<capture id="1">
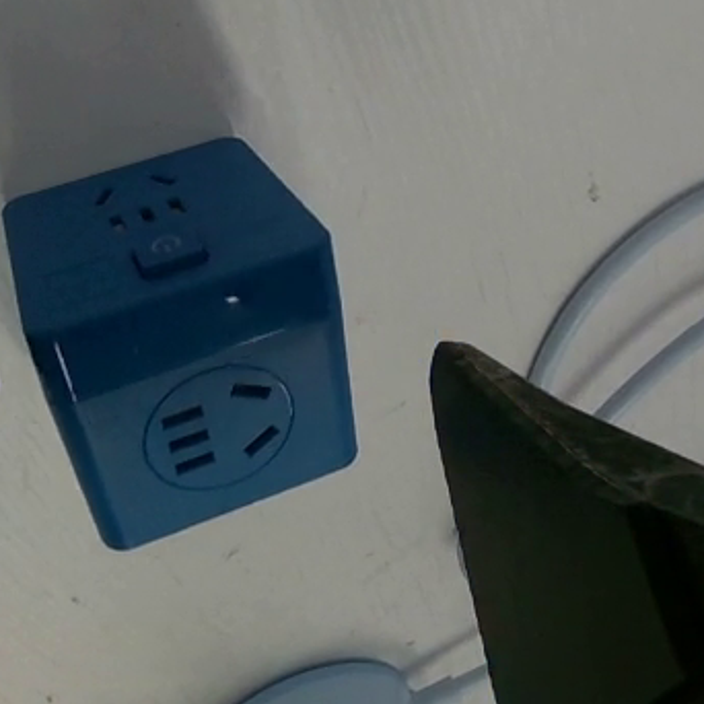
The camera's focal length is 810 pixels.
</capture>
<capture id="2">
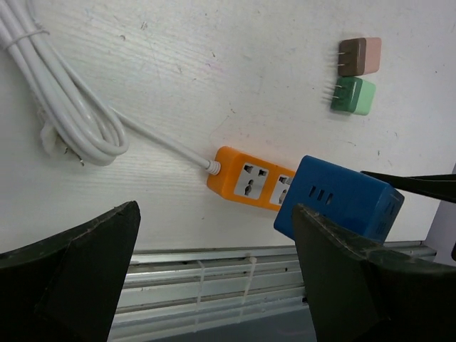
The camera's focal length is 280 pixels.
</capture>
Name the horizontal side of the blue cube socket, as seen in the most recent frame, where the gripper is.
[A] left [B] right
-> A
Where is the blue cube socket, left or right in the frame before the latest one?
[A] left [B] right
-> A
